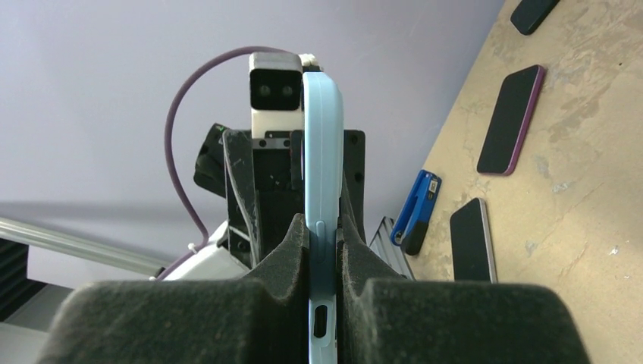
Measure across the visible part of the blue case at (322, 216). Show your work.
True size ≈ 1.2 cm
Edges: (304, 217), (338, 216)
Size in pixels = sqrt((338 - 304)^2 + (217 - 216)^2) = 34 px
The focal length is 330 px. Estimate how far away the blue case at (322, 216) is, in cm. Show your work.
Distance from the camera = focal length * true size / size in pixels = 330 * 1.2 / 34 = 11.6 cm
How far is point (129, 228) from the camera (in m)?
0.752
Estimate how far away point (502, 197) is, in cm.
41.7
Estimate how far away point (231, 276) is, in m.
0.415
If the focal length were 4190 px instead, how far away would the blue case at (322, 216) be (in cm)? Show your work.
Distance from the camera = focal length * true size / size in pixels = 4190 * 1.2 / 34 = 147.9 cm
